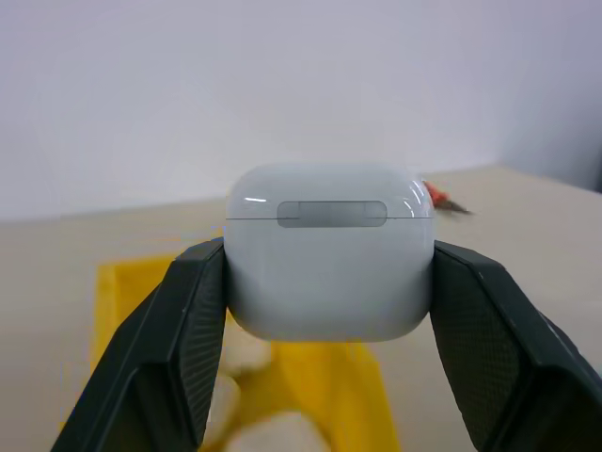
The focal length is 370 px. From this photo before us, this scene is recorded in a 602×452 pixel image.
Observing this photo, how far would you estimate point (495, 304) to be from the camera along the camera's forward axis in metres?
0.065

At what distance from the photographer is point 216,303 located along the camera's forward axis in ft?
0.277

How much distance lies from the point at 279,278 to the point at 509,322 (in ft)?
0.156

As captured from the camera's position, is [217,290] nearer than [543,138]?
Yes

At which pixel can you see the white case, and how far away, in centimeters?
[328, 250], 8.7 centimeters

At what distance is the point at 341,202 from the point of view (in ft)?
0.286

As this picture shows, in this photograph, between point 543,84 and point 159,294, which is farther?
point 543,84

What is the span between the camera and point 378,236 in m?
0.087

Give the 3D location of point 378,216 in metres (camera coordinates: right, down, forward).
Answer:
(0.018, -0.003, 0.087)

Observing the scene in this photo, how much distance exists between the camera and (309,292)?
0.286 ft

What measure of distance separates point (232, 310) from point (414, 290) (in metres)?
0.044

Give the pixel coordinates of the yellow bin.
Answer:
(311, 387)

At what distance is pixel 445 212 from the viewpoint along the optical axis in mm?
578

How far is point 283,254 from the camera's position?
8.7 cm

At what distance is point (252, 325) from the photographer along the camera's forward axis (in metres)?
0.091

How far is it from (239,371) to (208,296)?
185 mm

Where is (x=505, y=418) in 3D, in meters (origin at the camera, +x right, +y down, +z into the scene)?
(0.035, 0.033, 0.063)

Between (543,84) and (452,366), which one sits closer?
(452,366)

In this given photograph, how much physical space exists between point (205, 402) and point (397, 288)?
0.048 metres
